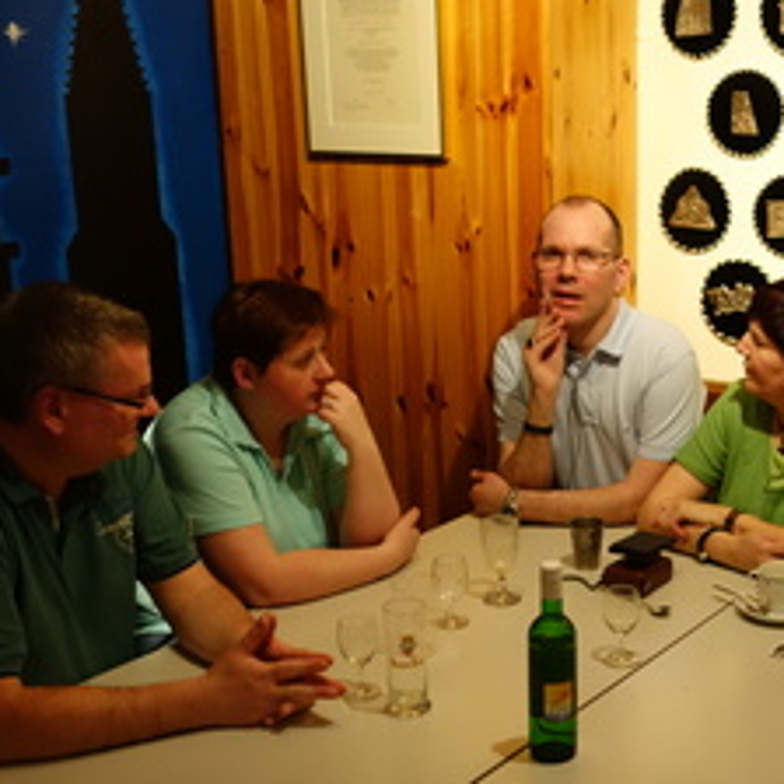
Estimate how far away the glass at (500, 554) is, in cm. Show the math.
Edge pixels: (499, 513), (500, 606)
Real span ≈ 16.2 cm
Apparent span = √((500 - 499)² + (606 - 513)²) = 93 px
Focal length ≈ 1410 px
Distance = focal length · real span / apparent span = 1410 · 16.2 / 93 = 245.6 cm
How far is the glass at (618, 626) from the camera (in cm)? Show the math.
Edge pixels: (624, 584), (617, 668)
Real span ≈ 12.9 cm
Apparent span = √((624 - 617)² + (668 - 584)²) = 84 px
Distance = focal length · real span / apparent span = 1410 · 12.9 / 84 = 216.5 cm
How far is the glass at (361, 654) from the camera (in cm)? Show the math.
Edge pixels: (355, 613), (361, 708)
Real span ≈ 14.1 cm
Apparent span = √((361 - 355)² + (708 - 613)²) = 95 px
Distance = focal length · real span / apparent span = 1410 · 14.1 / 95 = 209.3 cm
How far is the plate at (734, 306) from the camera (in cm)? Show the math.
Edge pixels: (752, 263), (717, 338)
Real span ≈ 18.2 cm
Apparent span = √((752 - 717)² + (338 - 263)²) = 83 px
Distance = focal length · real span / apparent span = 1410 · 18.2 / 83 = 309.2 cm
